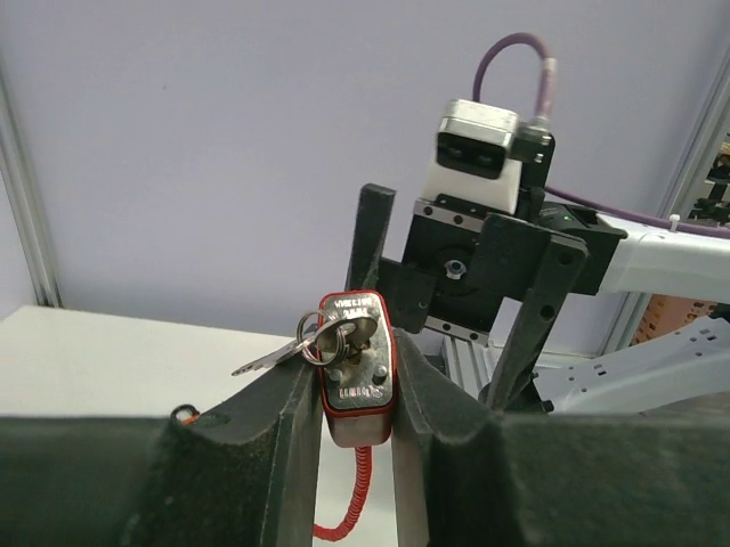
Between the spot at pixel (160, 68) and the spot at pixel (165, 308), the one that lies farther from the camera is the spot at pixel (165, 308).
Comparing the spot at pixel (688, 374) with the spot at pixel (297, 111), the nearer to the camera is the spot at pixel (688, 374).
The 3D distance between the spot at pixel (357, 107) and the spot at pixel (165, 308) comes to 50.6 cm.
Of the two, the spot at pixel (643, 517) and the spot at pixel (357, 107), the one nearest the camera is the spot at pixel (643, 517).
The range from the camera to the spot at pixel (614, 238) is 33.8 cm.
